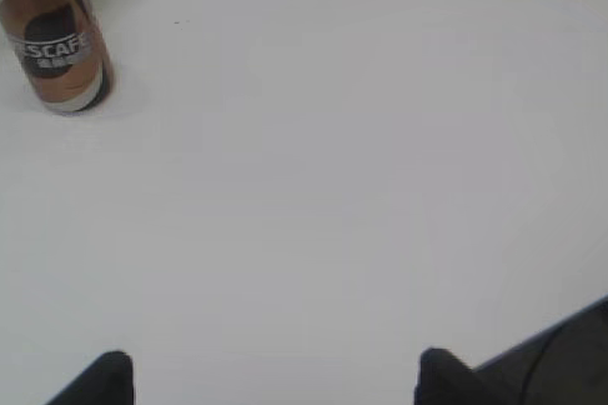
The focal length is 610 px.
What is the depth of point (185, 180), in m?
0.40
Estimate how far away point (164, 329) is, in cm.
35.0
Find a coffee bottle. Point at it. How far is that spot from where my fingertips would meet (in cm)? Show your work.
Where the fingertips would meet: pixel (274, 394), depth ≈ 12.0 cm
Coffee bottle: pixel (46, 18), depth ≈ 36.4 cm
Forward = object depth - fingertip depth = 36.4 - 12.0 = 24.4 cm
Right of the fingertips ≈ -12.9 cm
Down from the fingertips ≈ -15.8 cm
Distance = √(forward² + right² + down²) = √(24.4² + (-12.9)² + (-15.8)²) = 31.8 cm
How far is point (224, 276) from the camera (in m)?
0.37
